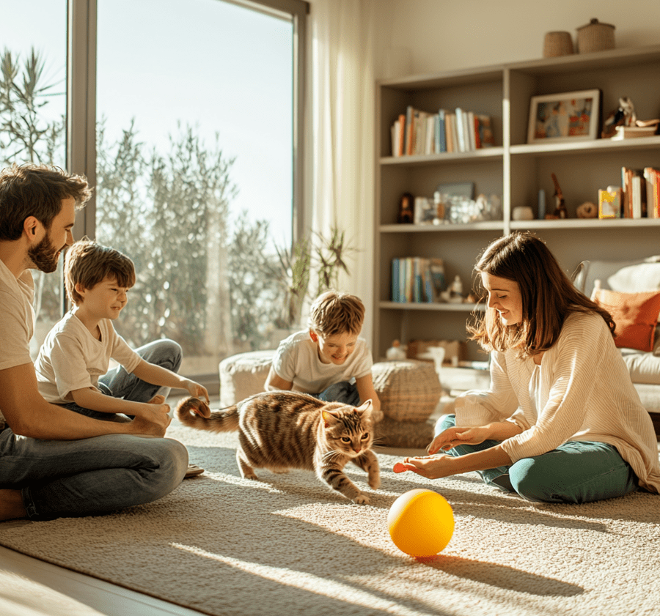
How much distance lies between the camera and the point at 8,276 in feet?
6.18

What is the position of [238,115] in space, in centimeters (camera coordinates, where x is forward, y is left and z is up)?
(504, 60, 127)

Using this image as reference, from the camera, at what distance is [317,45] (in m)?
5.25

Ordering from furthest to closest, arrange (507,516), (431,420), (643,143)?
(643,143) > (431,420) > (507,516)

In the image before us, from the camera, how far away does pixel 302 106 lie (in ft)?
17.7

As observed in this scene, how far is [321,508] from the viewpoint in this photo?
7.12 ft

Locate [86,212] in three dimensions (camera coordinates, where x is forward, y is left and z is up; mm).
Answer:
(4164, 1321, 518)

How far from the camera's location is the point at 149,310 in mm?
4559

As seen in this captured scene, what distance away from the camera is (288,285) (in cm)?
494

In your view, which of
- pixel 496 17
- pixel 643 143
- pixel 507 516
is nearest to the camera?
pixel 507 516

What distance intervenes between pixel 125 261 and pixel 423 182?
346 cm

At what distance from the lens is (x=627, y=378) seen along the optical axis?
2.24m

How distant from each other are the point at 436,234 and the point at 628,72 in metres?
1.60

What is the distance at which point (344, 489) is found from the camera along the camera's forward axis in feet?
7.29

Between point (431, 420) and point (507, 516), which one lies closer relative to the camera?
point (507, 516)

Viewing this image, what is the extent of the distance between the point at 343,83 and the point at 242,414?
3384mm

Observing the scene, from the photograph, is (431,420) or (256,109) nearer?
(431,420)

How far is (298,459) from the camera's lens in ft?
7.84

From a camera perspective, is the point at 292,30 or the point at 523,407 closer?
the point at 523,407

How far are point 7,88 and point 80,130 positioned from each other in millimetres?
429

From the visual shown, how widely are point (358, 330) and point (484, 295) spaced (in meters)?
0.44

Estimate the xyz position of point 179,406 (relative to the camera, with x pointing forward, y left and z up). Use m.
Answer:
(2.42, 0.48, -0.31)

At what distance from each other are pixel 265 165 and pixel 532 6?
201 cm
